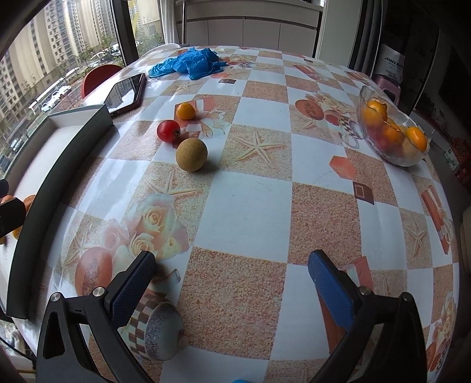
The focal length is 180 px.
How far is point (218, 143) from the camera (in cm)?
16.6
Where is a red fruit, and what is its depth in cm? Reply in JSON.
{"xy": [169, 128], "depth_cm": 15.3}
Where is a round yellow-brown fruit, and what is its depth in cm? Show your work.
Location: (192, 152)
Edges: (184, 170), (198, 139)
Size in the image = √((198 − 184)² + (170 − 139)²) = 34 px
Physical size ≈ 2.7 cm
Distance = focal length × physical size / size in the image = 180 × 2.7 / 34 = 14.3 cm
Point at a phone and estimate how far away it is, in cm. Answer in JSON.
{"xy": [125, 97], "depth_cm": 22.2}
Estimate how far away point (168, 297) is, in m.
0.099
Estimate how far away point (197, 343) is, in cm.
8.4
